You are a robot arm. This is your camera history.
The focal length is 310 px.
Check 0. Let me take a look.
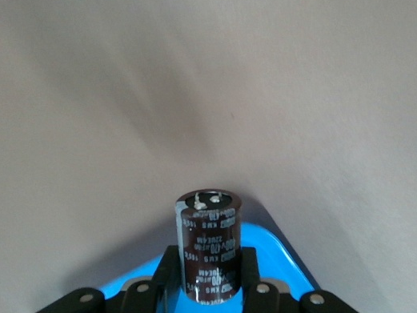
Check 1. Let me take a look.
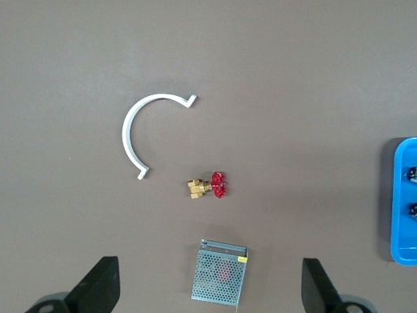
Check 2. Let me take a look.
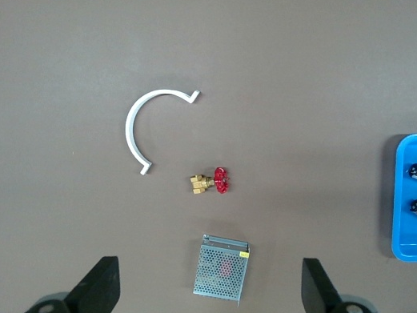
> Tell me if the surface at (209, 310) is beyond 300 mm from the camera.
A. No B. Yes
B.
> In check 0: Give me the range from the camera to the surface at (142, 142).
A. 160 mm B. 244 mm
B.
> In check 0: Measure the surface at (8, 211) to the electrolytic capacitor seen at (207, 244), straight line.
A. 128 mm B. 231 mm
B.
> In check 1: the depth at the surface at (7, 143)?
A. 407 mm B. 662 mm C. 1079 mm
B.
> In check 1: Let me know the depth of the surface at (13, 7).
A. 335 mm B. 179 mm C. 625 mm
C.
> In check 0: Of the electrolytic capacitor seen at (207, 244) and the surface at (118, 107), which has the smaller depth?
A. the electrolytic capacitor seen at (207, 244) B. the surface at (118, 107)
A.
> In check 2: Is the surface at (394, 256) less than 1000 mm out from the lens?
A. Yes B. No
A.
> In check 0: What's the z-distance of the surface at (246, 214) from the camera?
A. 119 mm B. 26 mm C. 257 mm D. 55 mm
C.
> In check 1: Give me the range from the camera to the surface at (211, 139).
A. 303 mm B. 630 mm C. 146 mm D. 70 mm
B.
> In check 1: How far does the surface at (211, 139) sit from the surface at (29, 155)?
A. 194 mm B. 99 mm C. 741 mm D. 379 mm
D.
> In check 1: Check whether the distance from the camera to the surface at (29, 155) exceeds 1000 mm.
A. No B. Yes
A.
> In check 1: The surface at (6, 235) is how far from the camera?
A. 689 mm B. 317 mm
A.
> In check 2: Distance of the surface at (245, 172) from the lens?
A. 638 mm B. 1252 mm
A.
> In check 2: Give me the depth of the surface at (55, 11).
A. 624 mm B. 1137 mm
A.
